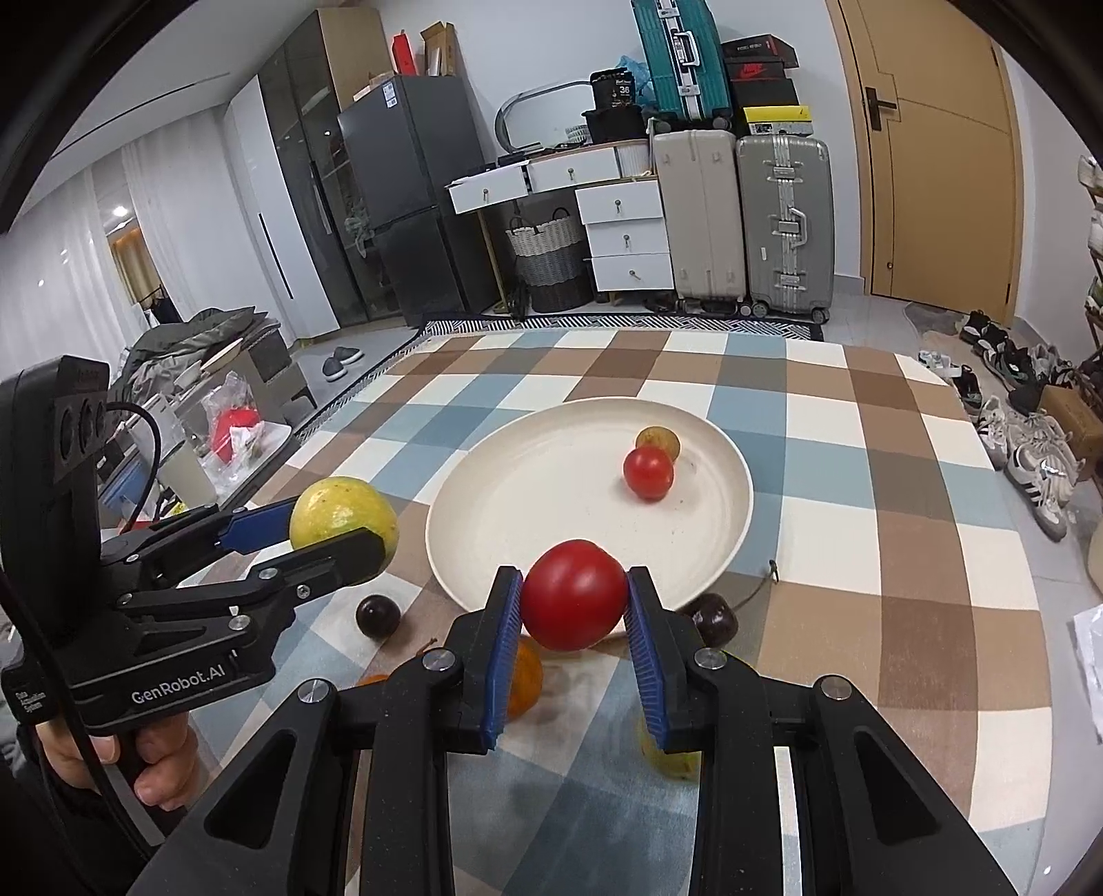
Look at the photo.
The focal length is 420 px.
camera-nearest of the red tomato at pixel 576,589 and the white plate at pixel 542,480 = red tomato
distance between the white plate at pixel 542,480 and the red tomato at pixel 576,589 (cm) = 22.3
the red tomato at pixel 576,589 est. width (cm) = 2.8
